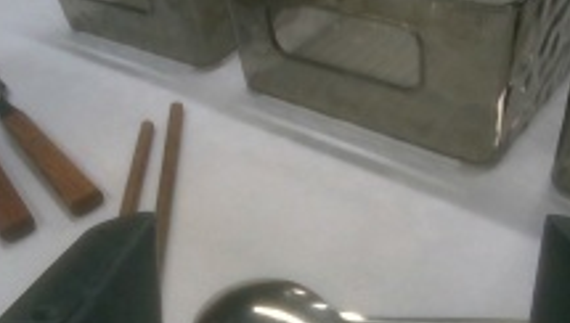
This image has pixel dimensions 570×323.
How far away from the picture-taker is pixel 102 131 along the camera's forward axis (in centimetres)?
32.2

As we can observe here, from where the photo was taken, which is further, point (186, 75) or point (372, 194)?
point (186, 75)

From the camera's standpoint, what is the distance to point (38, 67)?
15.45 inches

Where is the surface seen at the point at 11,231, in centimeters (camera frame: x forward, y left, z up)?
(26.0, 12.4, -3.2)

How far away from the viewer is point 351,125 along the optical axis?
293mm

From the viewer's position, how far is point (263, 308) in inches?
8.32

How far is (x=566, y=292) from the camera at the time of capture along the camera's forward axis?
0.085 m

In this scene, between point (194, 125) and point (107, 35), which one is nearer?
point (194, 125)

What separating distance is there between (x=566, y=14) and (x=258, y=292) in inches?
6.99

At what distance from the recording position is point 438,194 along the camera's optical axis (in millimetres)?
246

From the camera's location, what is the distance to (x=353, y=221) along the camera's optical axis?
9.51 inches

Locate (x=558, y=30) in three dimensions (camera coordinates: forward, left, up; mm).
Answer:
(252, -118, 56)

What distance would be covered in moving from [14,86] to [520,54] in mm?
306

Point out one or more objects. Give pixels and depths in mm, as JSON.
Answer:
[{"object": "spoon", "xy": [263, 321], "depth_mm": 206}]

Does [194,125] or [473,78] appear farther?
[194,125]

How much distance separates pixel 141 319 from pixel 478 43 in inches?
6.88

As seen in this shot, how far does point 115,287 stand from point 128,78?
0.306 m

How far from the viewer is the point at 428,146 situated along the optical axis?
0.263 m
